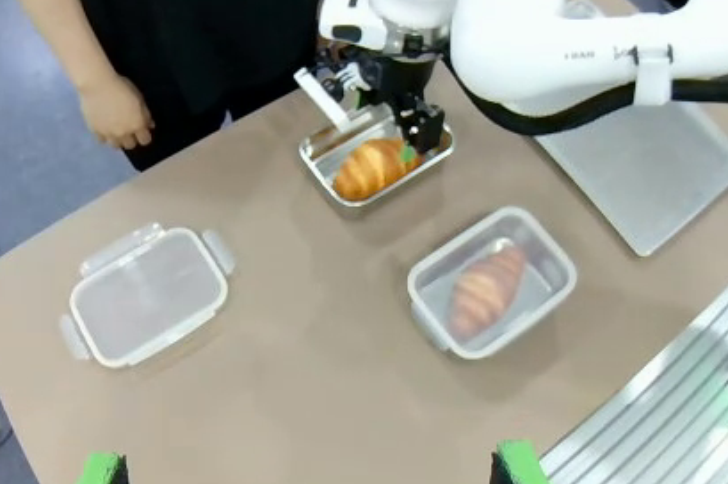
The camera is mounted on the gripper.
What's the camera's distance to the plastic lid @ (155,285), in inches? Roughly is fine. Around 31 in
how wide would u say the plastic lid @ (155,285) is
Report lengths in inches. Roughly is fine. Around 8 in
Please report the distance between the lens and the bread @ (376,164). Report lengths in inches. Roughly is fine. Around 32 in
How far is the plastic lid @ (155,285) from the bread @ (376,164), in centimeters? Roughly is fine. Around 32 cm
